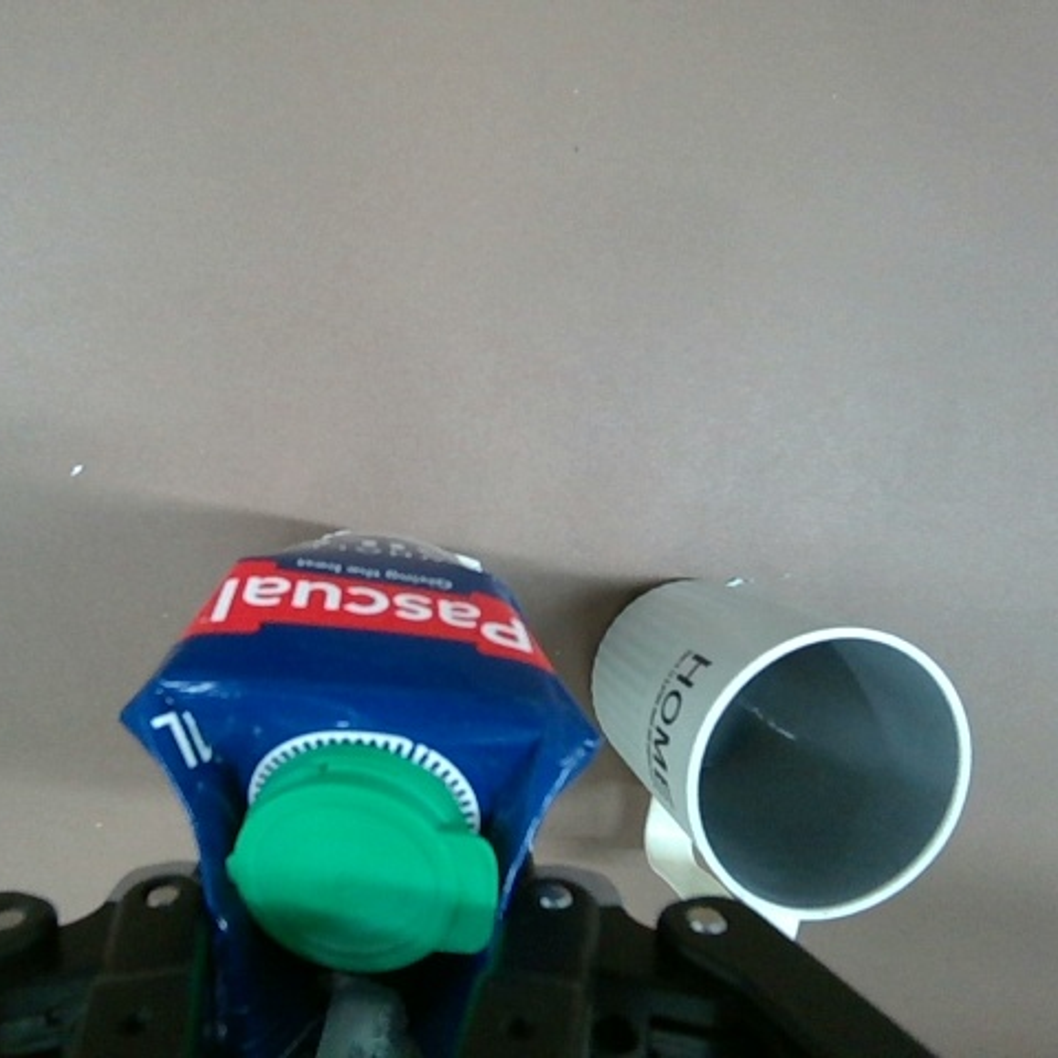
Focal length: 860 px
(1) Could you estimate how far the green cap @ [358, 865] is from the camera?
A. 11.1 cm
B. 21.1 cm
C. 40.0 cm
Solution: A.
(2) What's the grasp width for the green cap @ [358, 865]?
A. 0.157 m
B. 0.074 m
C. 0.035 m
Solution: C.
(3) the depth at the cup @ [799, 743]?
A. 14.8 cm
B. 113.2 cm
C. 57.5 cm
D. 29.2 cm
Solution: D.
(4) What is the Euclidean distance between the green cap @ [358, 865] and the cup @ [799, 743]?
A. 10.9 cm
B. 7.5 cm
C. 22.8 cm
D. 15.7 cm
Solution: C.
